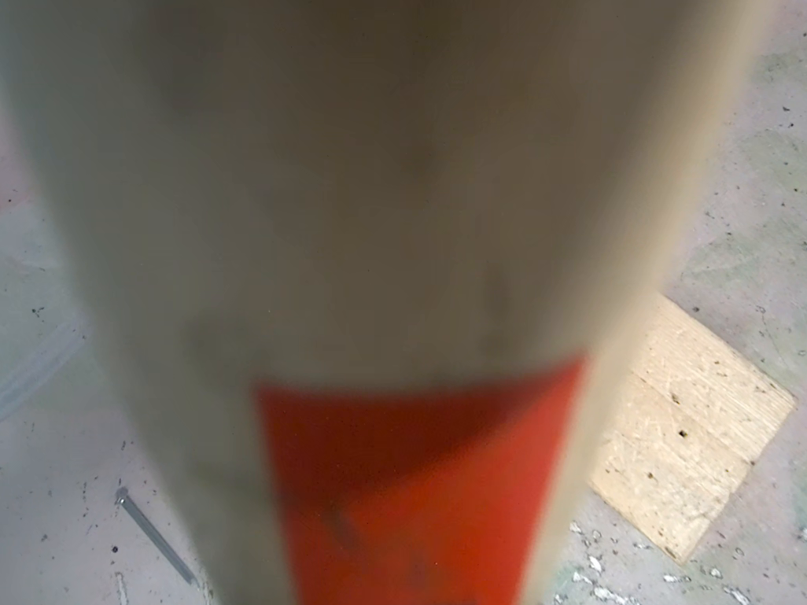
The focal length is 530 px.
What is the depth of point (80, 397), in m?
0.286
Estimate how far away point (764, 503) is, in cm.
23.6
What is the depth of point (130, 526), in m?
0.271
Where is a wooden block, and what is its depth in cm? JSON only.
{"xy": [701, 414], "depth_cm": 21.0}
